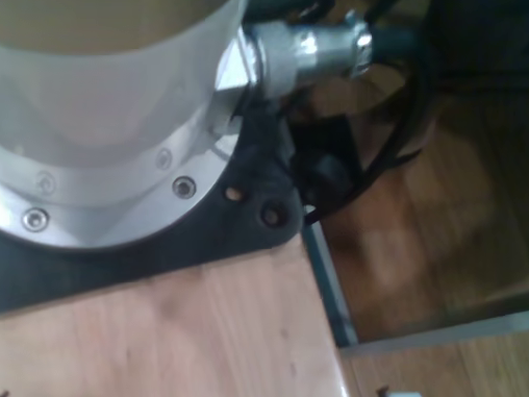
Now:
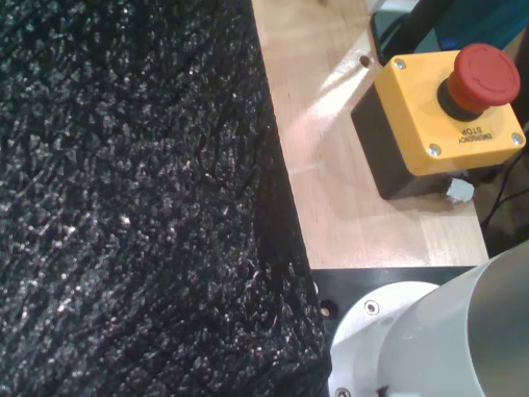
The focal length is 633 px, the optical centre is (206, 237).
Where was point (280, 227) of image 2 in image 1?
out of view
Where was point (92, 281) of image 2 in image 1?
out of view
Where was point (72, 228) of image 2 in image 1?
out of view
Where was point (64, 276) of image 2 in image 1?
out of view
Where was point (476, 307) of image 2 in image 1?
out of view
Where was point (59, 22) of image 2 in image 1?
out of view
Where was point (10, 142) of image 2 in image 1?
out of view
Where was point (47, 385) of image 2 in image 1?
out of view
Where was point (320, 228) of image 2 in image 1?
out of view
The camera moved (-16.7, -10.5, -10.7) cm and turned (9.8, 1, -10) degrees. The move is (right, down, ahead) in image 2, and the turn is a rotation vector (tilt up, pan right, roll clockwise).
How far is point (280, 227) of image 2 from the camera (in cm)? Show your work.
Match in image 1: out of view, so can't triangulate
Estimated depth ≈ 27.6 cm
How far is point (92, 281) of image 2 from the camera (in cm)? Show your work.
Match in image 1: out of view, so can't triangulate
Estimated depth ≈ 24.2 cm
